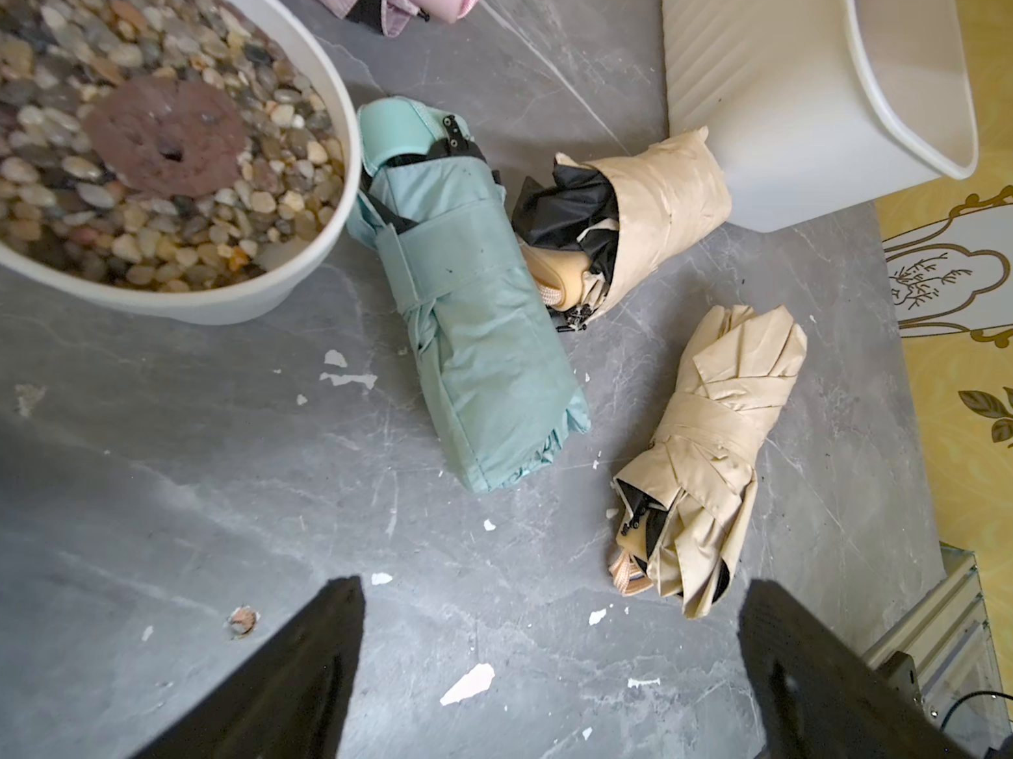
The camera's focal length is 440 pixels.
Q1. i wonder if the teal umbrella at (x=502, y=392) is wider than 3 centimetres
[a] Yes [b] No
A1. a

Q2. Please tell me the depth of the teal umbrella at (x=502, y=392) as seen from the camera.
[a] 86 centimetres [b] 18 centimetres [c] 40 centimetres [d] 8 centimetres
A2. b

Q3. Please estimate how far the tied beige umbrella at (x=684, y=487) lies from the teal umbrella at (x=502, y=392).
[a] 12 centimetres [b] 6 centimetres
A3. a

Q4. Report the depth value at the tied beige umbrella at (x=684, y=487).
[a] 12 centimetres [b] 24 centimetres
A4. b

